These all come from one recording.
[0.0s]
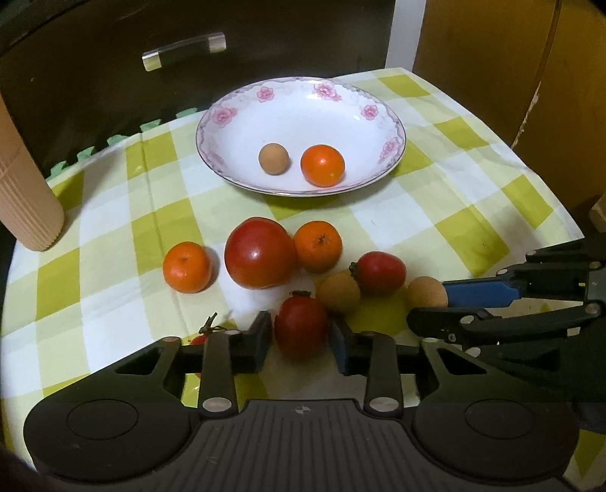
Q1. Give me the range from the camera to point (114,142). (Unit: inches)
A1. 10.3 inches

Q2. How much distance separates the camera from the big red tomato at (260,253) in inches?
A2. 6.1 inches

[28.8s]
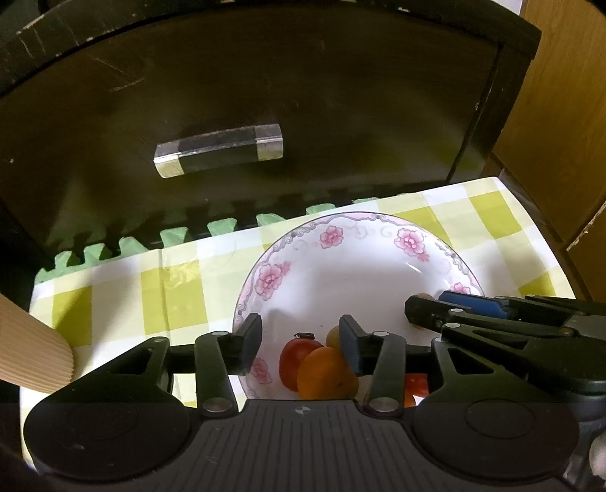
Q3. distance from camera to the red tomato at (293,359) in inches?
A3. 6.3 inches

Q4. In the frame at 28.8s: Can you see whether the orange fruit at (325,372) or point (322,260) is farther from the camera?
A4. point (322,260)

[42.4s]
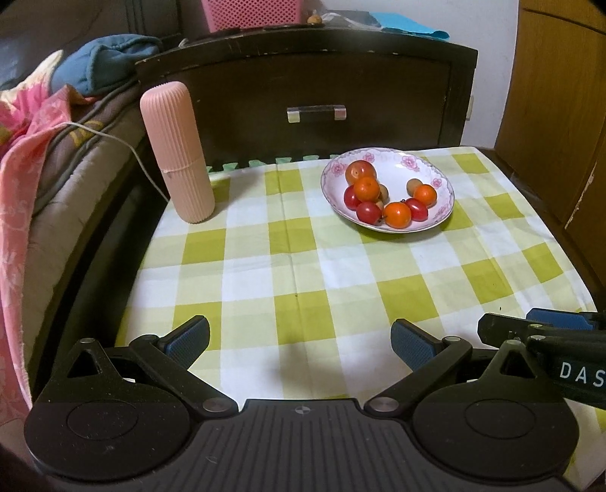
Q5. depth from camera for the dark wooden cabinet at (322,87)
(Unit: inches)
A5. 14.7 inches

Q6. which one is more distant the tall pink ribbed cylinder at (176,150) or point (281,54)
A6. point (281,54)

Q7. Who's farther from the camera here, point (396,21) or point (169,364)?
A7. point (396,21)

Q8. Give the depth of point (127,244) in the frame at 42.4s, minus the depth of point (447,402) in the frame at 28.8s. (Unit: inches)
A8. 11.0 inches

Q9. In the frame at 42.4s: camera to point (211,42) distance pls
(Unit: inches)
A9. 11.9 inches

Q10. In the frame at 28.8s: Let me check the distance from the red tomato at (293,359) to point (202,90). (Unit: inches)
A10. 7.0 inches

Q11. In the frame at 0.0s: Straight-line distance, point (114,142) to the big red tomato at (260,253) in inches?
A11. 10.2 inches

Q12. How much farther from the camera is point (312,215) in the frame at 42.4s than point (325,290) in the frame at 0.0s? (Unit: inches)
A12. 8.1 inches

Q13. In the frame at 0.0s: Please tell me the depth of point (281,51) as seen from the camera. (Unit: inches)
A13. 10.8 inches

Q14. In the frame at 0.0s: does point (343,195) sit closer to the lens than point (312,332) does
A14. no

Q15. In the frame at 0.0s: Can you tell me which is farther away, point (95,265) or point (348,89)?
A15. point (348,89)

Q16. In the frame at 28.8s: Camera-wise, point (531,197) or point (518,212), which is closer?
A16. point (518,212)

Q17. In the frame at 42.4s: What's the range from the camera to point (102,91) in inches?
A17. 11.6 inches

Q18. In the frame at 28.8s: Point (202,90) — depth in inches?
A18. 5.9 inches

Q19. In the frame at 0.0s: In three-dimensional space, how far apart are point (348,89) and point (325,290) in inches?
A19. 8.8 inches

